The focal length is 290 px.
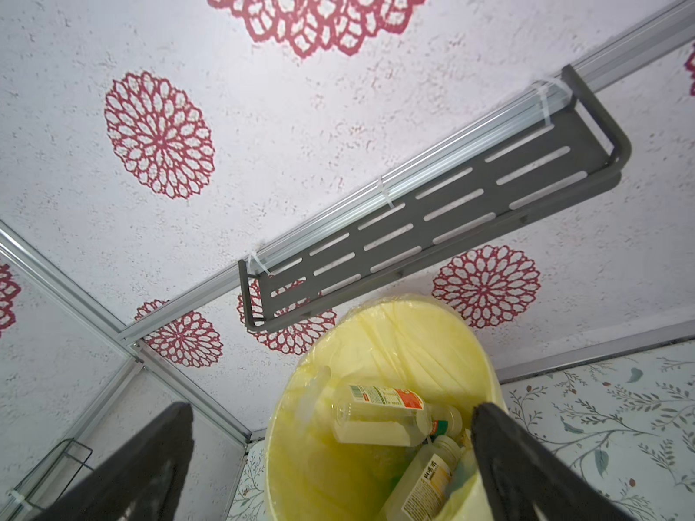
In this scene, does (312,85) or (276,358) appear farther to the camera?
(276,358)

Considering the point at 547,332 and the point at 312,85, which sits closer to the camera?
the point at 312,85

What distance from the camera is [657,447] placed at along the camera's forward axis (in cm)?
39.4

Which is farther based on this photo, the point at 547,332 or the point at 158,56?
the point at 547,332

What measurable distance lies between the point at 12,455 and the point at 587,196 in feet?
2.97

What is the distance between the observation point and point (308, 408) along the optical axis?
0.41 metres

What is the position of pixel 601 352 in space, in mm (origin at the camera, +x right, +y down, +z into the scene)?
(424, 144, 508)

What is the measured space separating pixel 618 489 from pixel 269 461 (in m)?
0.43

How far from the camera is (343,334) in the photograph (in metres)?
0.43

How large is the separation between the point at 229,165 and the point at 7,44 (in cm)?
32.4

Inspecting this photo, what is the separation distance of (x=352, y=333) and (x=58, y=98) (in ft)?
1.77

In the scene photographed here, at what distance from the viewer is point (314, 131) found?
1.278 feet

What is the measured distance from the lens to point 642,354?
472mm

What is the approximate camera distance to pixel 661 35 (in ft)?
0.95

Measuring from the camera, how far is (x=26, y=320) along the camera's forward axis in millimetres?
543

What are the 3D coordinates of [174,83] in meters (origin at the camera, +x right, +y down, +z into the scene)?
(-0.234, -0.224, 0.377)

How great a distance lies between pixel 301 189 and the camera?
0.44 metres

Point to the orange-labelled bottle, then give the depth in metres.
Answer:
(381, 413), 0.397 metres
